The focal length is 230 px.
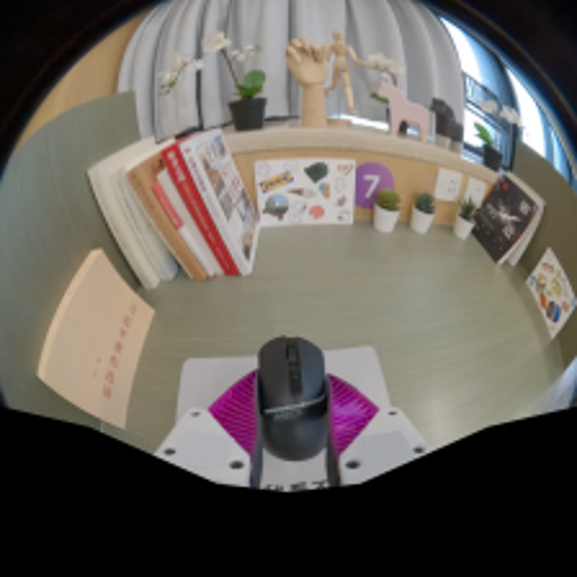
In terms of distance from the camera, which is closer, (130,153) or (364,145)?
(130,153)

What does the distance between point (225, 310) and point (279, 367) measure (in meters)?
0.217

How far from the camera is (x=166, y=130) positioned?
0.539 metres

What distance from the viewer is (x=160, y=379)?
0.825 feet

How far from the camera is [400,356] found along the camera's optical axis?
10.38 inches

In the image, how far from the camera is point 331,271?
1.240ft

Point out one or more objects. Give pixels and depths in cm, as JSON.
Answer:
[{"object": "grey-green table", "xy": [387, 297], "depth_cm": 33.5}, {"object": "beige book", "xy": [99, 331], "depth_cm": 20.9}, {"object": "black computer mouse", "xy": [289, 392], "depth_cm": 11.9}]

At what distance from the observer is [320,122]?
380 mm

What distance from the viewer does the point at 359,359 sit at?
0.266m

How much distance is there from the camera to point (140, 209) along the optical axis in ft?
0.930

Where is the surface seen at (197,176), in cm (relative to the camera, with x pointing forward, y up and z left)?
(25.2, 14.6, 12.0)

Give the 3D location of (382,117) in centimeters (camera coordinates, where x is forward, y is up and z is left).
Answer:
(61.2, 65.0, -35.6)

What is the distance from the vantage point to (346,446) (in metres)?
0.071

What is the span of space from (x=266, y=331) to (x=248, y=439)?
0.226 metres

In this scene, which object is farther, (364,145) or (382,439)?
(364,145)

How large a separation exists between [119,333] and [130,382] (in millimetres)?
72

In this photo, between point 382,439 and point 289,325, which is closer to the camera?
point 382,439

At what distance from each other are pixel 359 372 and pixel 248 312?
17.6 centimetres
